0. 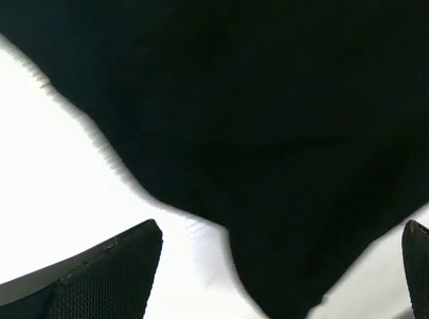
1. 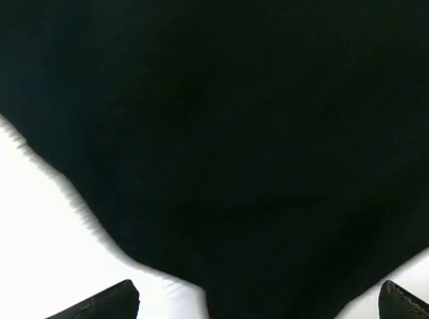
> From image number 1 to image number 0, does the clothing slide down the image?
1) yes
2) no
2)
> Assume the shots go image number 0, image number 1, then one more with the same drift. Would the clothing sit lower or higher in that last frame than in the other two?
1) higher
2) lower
2)
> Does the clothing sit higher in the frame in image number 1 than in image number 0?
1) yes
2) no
2)
